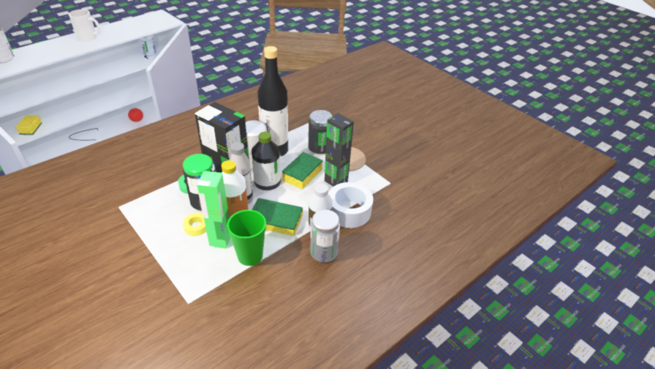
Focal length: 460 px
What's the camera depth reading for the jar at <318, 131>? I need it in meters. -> roughly 1.24 meters
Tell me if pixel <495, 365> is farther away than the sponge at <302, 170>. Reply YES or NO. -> YES
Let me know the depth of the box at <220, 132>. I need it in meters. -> roughly 1.09 meters
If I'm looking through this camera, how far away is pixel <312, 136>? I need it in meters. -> roughly 1.26 meters
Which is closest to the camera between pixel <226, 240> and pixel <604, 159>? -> pixel <226, 240>
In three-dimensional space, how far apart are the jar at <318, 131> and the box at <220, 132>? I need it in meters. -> roughly 0.27 meters
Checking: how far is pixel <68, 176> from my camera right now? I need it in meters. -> roughly 1.19 meters
